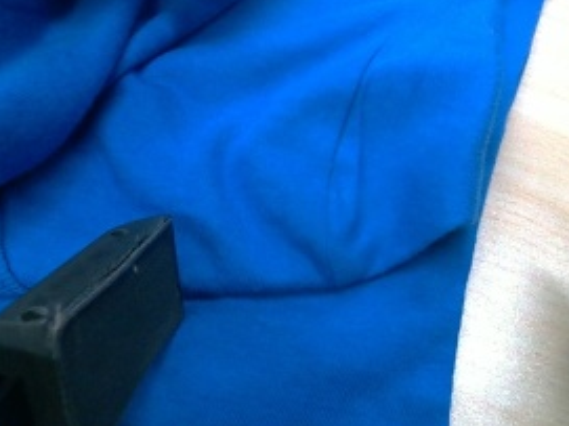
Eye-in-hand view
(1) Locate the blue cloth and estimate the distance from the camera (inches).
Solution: <265, 110>, 4 in
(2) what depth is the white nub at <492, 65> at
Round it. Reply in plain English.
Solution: There isn't a white nub in this view.
